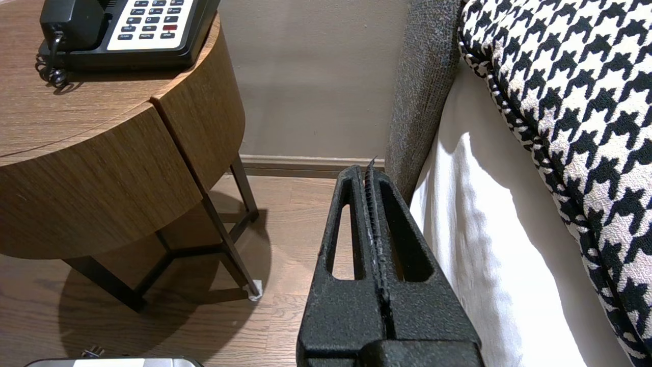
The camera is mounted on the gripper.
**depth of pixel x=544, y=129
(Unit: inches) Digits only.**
8.7

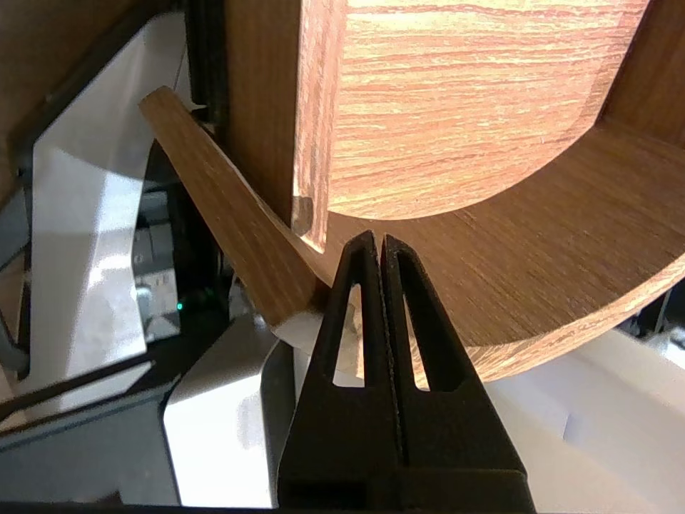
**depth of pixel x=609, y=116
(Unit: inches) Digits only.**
11.9

